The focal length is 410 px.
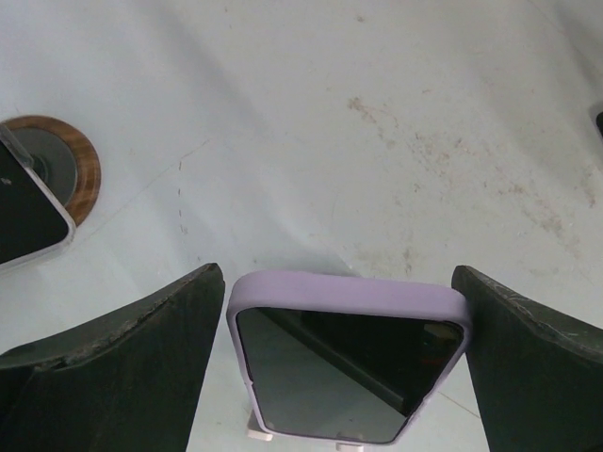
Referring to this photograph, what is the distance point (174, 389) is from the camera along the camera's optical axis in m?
0.111

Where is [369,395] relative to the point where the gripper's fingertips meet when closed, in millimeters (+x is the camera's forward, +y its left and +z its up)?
(10, -15, -50)

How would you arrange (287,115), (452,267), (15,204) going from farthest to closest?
(287,115)
(452,267)
(15,204)

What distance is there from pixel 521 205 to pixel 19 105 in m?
0.377

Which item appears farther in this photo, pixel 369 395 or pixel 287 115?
pixel 287 115

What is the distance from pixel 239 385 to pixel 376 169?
0.179 metres

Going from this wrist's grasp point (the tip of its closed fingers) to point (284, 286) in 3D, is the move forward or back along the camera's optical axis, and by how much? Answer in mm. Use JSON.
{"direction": "back", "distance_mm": 36}

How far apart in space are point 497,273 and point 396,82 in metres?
0.163

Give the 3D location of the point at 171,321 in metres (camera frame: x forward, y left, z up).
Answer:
(0.109, 0.034, -0.025)

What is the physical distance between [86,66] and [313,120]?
174mm

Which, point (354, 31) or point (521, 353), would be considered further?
point (354, 31)

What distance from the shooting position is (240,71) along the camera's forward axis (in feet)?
1.021

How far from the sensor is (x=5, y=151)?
23.2cm

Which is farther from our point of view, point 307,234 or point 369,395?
point 307,234

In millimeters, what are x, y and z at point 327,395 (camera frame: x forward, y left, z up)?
(163, -11, -68)

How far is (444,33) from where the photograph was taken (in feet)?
1.014

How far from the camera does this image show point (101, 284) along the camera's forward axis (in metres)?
0.293

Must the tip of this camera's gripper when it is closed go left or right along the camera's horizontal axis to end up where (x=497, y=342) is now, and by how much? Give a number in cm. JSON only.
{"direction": "right", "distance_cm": 3.9}

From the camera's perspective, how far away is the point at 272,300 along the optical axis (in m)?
0.112

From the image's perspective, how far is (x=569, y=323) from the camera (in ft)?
0.274

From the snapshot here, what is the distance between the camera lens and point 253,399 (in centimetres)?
18.1

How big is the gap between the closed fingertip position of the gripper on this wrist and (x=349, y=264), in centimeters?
14.1

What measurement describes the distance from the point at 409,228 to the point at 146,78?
0.225 metres

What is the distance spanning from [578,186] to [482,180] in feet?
0.244

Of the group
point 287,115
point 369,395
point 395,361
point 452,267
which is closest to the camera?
point 395,361

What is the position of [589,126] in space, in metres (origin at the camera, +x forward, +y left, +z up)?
(0.294, -0.224, 0.078)

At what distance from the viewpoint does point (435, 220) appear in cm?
28.9
